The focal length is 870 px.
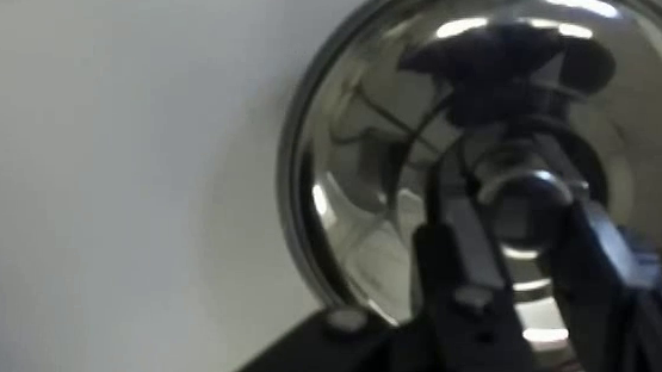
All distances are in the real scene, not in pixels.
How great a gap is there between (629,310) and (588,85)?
6.4 cm

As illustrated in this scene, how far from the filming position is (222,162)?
8.14 inches

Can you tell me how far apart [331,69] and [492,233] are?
52mm

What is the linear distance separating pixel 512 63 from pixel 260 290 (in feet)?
0.284

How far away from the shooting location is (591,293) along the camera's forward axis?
0.143m

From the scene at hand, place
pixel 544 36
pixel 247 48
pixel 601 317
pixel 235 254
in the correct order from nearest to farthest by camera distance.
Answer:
pixel 601 317, pixel 544 36, pixel 247 48, pixel 235 254

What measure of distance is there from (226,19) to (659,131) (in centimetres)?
9.7

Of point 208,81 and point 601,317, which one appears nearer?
point 601,317

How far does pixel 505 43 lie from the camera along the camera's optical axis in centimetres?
17.6

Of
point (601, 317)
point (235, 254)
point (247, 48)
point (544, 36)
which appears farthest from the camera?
point (235, 254)

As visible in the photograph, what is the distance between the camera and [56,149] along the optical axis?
0.203m

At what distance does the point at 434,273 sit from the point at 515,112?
0.053 meters

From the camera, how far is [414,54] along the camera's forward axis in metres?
0.179

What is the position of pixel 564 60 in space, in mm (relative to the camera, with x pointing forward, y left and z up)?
(177, -48, 26)

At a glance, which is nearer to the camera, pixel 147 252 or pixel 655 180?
pixel 655 180

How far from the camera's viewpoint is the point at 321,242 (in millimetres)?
194

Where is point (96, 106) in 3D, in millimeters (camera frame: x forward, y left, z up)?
(200, 53, 18)

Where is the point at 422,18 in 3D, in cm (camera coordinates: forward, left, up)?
(17.7, -1.9, 3.4)

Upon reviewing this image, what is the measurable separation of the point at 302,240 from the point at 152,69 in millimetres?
51

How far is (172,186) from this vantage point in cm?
20.8

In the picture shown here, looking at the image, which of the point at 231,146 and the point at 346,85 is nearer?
the point at 346,85

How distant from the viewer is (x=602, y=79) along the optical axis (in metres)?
0.178

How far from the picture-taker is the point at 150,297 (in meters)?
0.220
